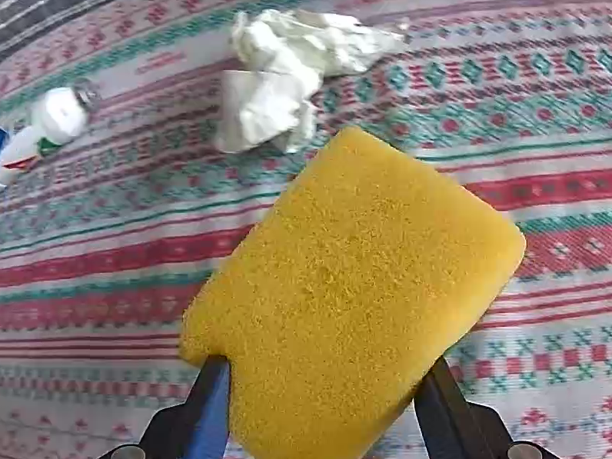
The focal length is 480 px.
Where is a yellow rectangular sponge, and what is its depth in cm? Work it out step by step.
Pixel: (352, 306)
Edges: (231, 432), (447, 174)
Span in pixels = √((447 - 231)² + (432 - 174)²) = 336 px
Actual span ≈ 8.2 cm
Depth = focal length × actual span / span in pixels = 480 × 8.2 / 336 = 11.7 cm
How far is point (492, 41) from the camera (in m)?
0.215
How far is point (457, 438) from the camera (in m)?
0.080
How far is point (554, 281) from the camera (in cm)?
16.7
